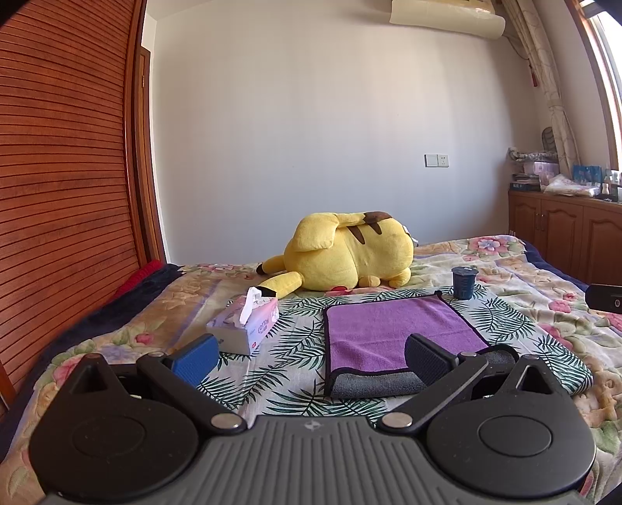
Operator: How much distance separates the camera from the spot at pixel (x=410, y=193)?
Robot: 170.8 cm
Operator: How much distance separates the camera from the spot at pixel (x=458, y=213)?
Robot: 172.2 cm
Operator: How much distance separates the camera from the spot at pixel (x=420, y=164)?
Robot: 165.3 cm
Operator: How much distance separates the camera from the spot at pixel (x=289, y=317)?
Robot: 61.3 cm
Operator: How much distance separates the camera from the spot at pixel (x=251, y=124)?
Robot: 161.9 cm
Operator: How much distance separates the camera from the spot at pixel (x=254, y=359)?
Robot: 46.5 cm
